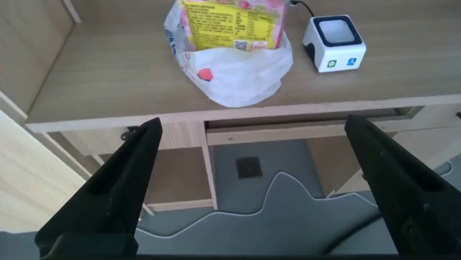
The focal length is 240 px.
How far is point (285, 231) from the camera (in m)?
0.97
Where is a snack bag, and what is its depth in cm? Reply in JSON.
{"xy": [239, 24], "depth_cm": 38.6}
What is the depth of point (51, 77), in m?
0.49
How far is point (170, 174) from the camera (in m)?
0.97
